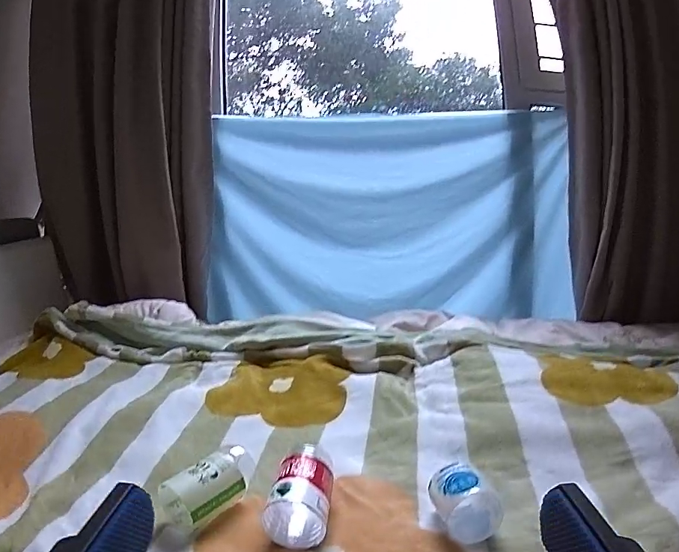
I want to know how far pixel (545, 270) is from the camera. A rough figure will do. around 49 inches
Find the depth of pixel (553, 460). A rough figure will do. around 20 inches
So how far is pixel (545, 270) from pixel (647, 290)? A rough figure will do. around 12 inches
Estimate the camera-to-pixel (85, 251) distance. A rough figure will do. around 48 inches
